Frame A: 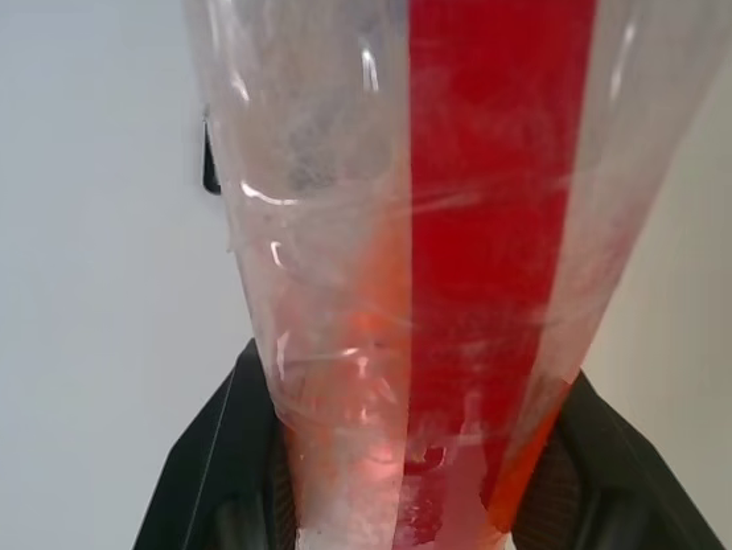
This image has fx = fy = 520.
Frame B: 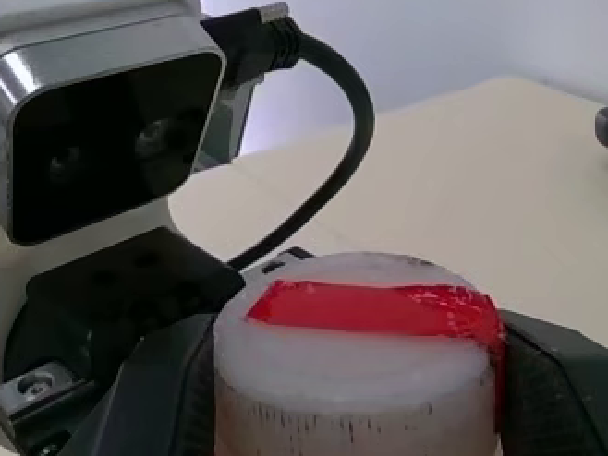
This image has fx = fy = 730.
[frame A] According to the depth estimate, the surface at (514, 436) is 0.07 m from the camera.
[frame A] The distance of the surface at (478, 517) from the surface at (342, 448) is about 0.02 m.
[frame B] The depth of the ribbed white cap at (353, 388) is 0.08 m.
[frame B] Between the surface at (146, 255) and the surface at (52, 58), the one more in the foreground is the surface at (52, 58).
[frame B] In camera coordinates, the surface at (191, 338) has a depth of 0.09 m.
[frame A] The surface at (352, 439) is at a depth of 0.07 m.
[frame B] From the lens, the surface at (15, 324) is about 0.16 m away.
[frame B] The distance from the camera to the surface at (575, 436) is 0.07 m.
